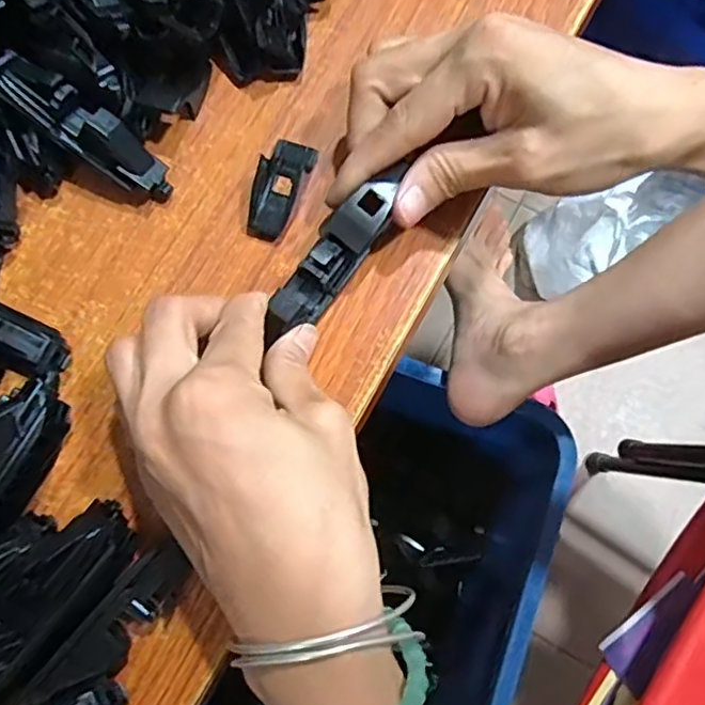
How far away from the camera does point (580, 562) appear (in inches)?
31.67

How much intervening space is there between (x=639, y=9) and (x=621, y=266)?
16.80 inches

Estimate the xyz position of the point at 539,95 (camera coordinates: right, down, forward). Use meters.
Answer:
(0.061, -0.084, 0.210)

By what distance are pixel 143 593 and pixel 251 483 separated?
8.5 cm

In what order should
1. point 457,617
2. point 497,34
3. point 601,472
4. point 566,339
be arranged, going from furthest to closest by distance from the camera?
point 601,472 → point 457,617 → point 566,339 → point 497,34

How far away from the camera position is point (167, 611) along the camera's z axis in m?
0.228

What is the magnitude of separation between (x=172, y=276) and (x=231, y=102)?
0.082 meters

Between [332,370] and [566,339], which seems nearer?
[332,370]

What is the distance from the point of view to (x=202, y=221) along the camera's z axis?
0.267 metres

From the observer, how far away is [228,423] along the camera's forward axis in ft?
0.573

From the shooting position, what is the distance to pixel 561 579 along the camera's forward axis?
2.635 ft

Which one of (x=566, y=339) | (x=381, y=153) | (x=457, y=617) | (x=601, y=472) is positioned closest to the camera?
(x=381, y=153)

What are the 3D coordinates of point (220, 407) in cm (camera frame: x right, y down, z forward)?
(-3.6, 1.5, 17.5)

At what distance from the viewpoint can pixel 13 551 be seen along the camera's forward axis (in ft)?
0.694

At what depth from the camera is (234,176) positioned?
0.270 meters

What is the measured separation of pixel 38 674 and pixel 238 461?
0.365 ft

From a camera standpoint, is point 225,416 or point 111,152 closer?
point 225,416

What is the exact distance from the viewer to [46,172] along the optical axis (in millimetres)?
261

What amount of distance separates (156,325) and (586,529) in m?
0.740

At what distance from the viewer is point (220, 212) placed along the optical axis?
0.267 m

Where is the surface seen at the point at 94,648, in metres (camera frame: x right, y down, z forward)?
(-0.088, 0.101, 0.215)

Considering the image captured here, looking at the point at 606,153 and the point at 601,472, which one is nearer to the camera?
the point at 606,153

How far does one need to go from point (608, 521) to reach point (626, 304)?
478 millimetres
